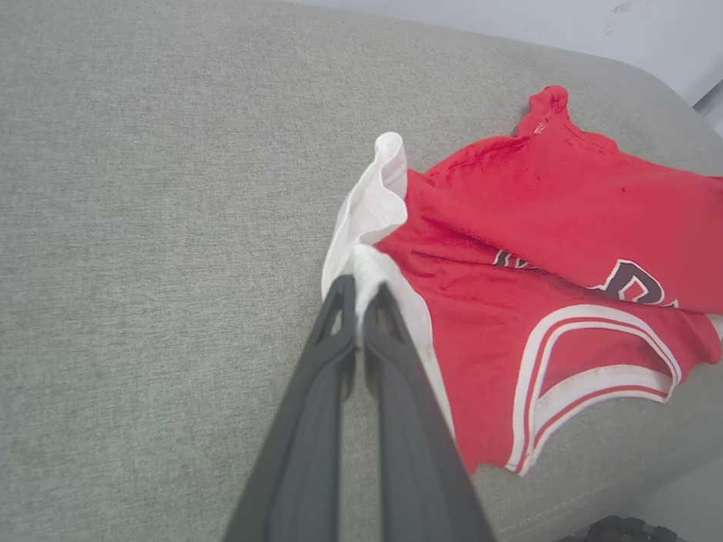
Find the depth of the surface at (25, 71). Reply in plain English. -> I'd estimate 9.9 inches.
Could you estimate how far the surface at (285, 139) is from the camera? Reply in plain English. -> The depth is 10.5 inches.
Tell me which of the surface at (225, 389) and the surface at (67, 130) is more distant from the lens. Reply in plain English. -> The surface at (67, 130), it's more distant.
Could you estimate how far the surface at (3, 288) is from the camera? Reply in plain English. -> Around 7.3 inches.
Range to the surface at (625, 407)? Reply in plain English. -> That's 10.0 inches.
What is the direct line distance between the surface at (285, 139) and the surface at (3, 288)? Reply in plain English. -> Somewhere around 7.1 inches.
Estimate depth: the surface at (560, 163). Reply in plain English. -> Depth: 12.5 inches.
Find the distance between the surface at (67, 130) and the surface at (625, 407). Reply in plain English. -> 16.1 inches
